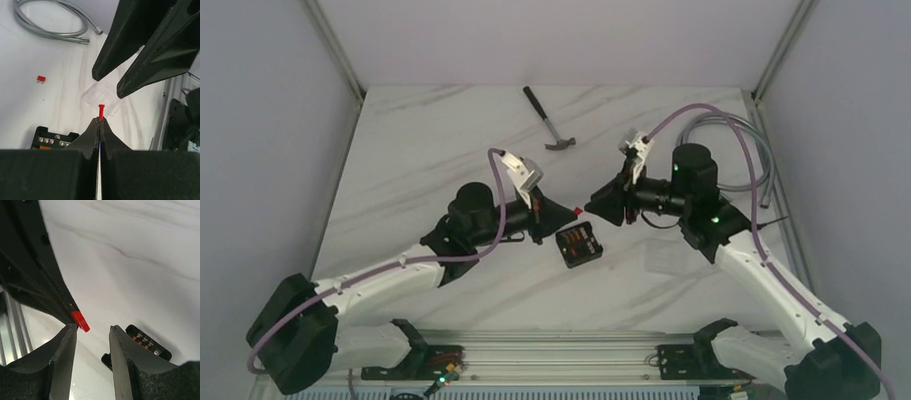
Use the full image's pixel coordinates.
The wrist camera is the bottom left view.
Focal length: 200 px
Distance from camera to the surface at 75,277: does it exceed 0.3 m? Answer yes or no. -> Yes
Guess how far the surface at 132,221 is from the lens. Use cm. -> Depth: 50.4 cm.
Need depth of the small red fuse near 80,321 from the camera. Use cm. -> About 17.4 cm from the camera.
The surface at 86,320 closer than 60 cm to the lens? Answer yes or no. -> Yes
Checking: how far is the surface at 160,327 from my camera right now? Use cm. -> Around 36.9 cm.
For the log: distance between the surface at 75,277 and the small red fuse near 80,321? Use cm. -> 31.4 cm
